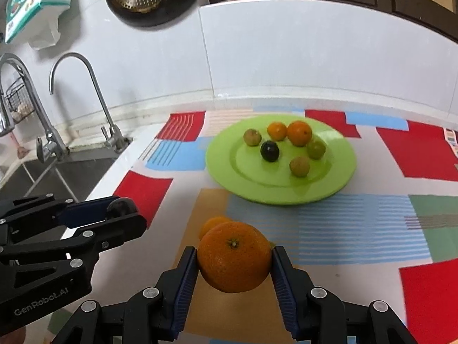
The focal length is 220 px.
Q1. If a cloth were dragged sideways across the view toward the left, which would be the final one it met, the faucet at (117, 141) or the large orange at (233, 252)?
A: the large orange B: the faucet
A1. B

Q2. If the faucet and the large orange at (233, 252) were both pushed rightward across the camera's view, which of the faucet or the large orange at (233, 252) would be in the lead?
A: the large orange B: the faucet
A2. A

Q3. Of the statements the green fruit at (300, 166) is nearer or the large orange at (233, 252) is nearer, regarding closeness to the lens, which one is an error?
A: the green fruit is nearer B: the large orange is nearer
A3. A

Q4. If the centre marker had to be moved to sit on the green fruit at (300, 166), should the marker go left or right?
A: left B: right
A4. B

